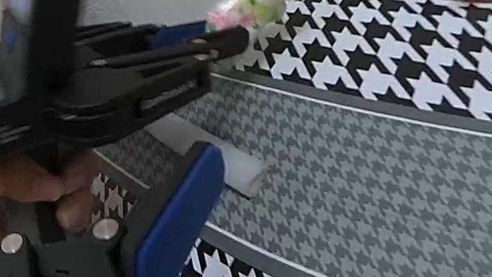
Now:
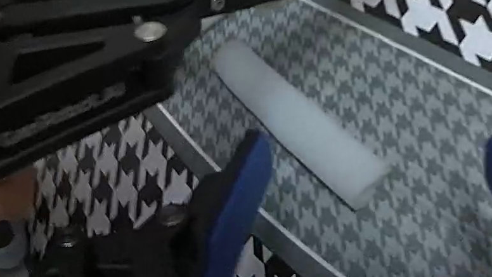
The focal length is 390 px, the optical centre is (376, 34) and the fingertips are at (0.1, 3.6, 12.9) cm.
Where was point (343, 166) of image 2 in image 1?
[235, 169]
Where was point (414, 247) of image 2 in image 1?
[292, 214]
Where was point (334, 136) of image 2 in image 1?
[230, 154]
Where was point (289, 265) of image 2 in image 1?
[211, 244]
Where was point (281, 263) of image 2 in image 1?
[206, 244]
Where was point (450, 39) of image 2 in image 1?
[305, 76]
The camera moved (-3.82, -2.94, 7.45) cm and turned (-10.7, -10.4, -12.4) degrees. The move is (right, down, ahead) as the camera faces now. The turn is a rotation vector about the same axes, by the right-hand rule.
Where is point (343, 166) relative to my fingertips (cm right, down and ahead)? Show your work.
Match in image 1: (235, 169)
Lens distortion: noticeable, but triangulation still works here
Corrected for the turn = (235, 169) rotated by (10.7, 10.4, 12.4) degrees = (299, 65)
Parallax in y = 65 - 166 = -101 px
Pixels from centre = 65 - 34 = 31 px
Depth = (focal length * move down - pixels from centre * move ahead) / parallax = (390 * (-2.94) - 31 * 7.45) / (-101) = (-1146.6 - 230.95) / (-101) = -1377.55 / (-101) = 13.6 cm
Right of the camera: about -1.2 cm
Down from the camera: about 4.8 cm
From the fingertips = (right, down, depth) - fingertips = (-1.2, 4.8, 13.6) - (0.1, 3.6, 12.9) = (-1.3, 1.2, 0.7) cm
Between the fingers? maybe
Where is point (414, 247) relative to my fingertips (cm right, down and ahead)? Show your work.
Match in image 1: (292, 214)
Lens distortion: noticeable, but triangulation still works here
Corrected for the turn = (292, 214) rotated by (10.7, 10.4, 12.4) degrees = (341, 116)
Parallax in y = 116 - 247 = -131 px
Pixels from centre = 116 - 34 = 82 px
Depth = (focal length * move down - pixels from centre * move ahead) / parallax = (390 * (-2.94) - 82 * 7.45) / (-131) = (-1146.6 - 610.9) / (-131) = -1757.5 / (-131) = 13.4 cm
Right of the camera: about 1.5 cm
Down from the camera: about 8.2 cm
From the fingertips = (right, down, depth) - fingertips = (1.5, 8.2, 13.4) - (0.1, 3.6, 12.9) = (1.4, 4.6, 0.5) cm
Between the fingers? no
